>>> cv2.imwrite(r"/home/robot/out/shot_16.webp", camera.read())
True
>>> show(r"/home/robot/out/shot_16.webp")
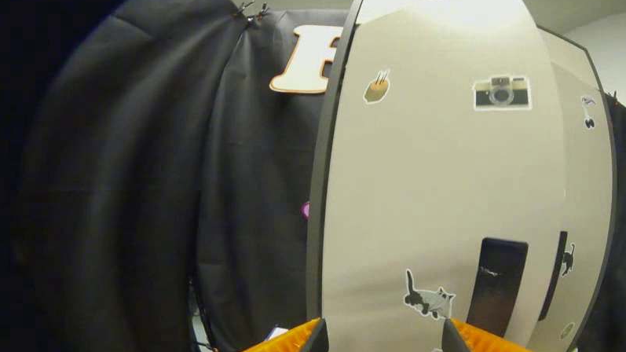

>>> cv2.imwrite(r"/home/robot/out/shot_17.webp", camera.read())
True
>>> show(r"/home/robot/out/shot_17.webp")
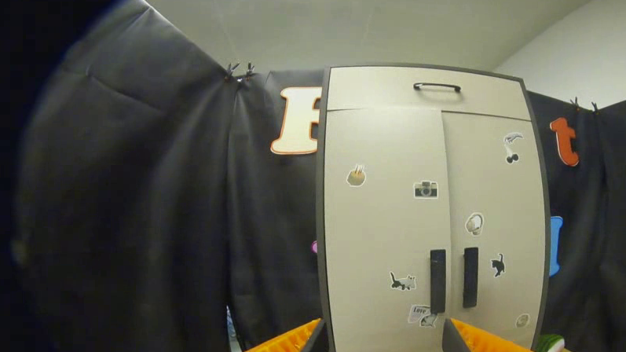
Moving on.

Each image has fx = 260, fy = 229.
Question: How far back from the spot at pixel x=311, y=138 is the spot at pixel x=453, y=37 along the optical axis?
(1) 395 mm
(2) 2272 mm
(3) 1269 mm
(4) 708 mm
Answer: 4

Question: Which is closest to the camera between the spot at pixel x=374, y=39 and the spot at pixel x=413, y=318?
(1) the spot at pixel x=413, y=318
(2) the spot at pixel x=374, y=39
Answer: 1

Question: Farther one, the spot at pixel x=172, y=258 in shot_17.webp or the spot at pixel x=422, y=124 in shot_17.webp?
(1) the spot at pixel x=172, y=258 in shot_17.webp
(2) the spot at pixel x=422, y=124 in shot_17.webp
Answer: 1

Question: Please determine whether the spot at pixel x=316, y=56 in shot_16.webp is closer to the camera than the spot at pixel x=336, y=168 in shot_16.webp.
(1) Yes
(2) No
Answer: 2

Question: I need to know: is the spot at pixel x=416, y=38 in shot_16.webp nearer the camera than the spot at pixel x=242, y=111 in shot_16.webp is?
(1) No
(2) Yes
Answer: 2

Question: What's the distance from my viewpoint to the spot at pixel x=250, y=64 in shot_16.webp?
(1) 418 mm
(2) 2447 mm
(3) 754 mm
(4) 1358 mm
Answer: 3

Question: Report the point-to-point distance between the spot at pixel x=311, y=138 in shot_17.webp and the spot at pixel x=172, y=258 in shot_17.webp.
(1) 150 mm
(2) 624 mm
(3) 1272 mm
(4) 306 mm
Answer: 2

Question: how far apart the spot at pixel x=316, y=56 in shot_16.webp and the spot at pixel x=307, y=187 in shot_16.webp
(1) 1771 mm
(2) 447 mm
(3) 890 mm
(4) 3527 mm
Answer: 2

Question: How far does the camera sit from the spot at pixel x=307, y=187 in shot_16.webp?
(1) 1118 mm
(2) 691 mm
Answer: 2

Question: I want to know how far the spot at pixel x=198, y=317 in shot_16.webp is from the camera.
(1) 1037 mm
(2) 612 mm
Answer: 2

